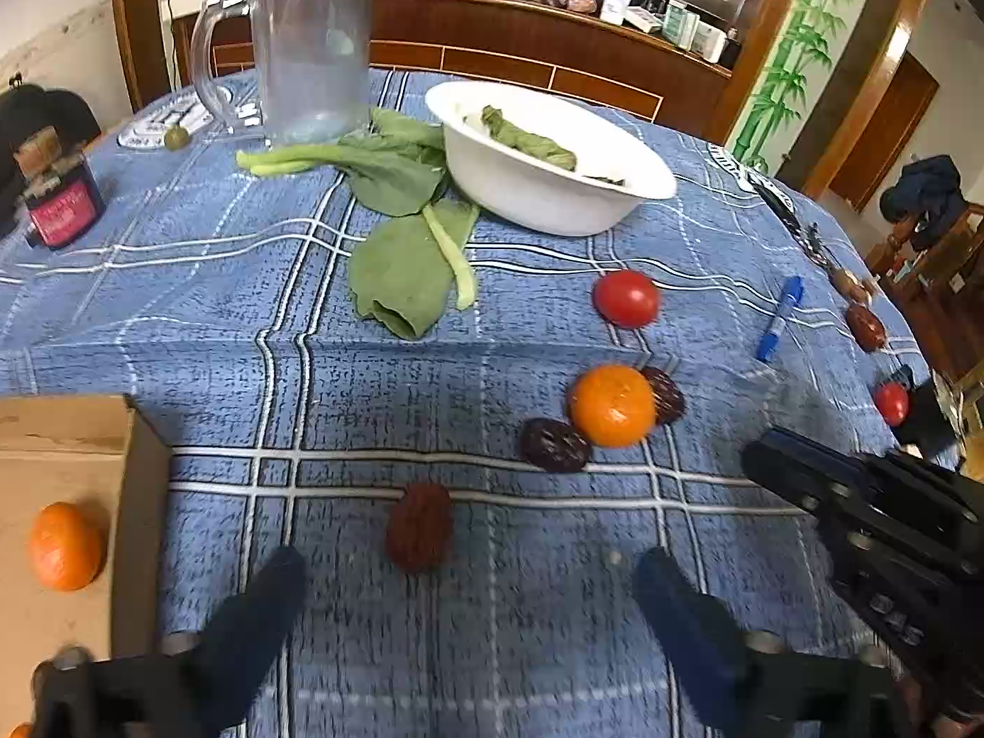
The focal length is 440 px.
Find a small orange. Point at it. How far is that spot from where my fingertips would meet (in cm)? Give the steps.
Where the fingertips would meet: pixel (470, 540), depth ≈ 13.1 cm
Small orange: pixel (613, 399), depth ≈ 15.5 cm
Ahead = object depth − fingertip depth = 15.5 − 13.1 = 2.4 cm
Right of the fingertips ≈ 5.3 cm
Down from the fingertips ≈ -4.5 cm
Distance = √(ahead² + right² + down²) = √(2.4² + 5.3² + (-4.5)²) = 7.4 cm
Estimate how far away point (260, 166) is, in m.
0.231
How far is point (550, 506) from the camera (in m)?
0.158
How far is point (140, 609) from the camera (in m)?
0.105
